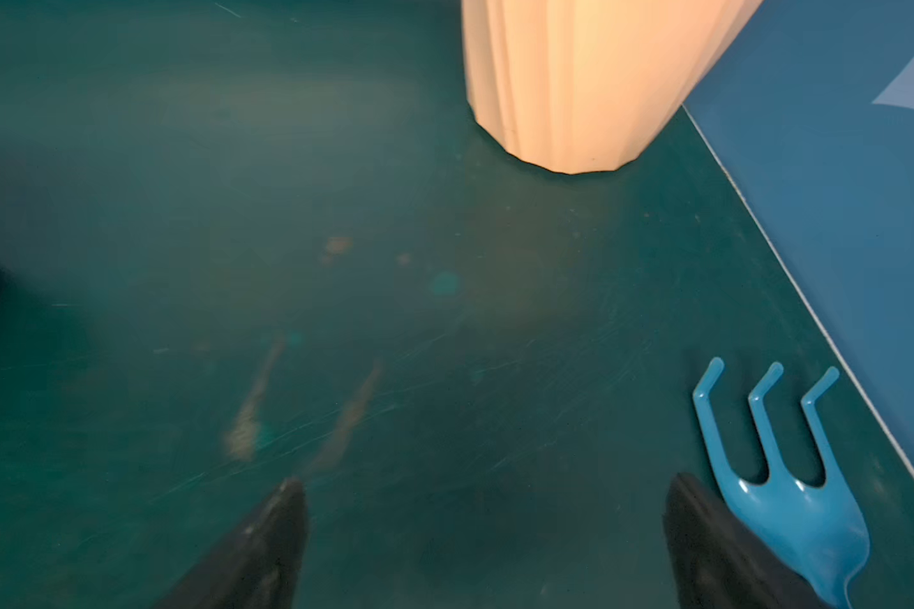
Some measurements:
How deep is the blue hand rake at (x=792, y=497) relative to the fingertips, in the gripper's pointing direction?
8.8cm

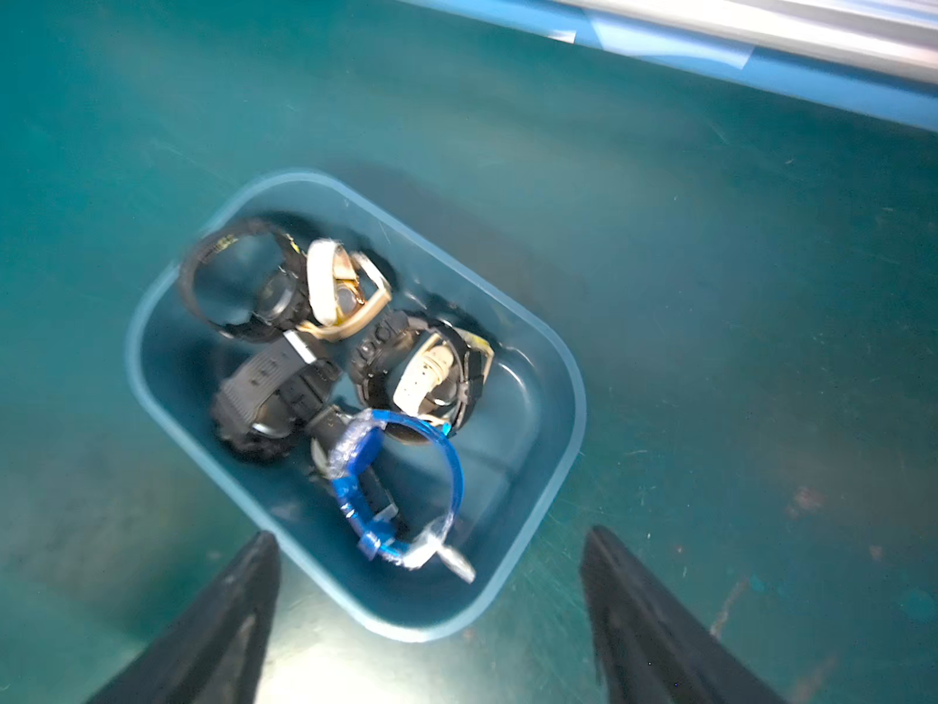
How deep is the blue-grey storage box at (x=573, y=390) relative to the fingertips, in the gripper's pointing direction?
11.7cm

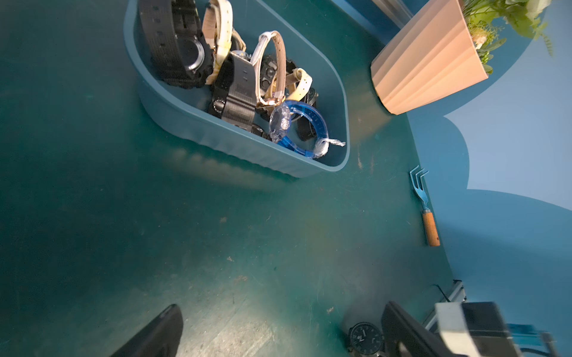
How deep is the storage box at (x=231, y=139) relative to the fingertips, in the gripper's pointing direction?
12.1cm

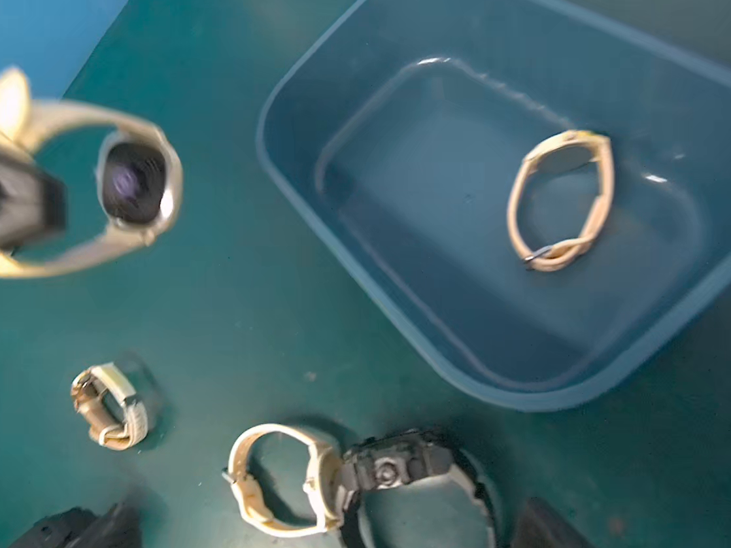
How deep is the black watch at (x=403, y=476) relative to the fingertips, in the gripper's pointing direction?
7.9cm

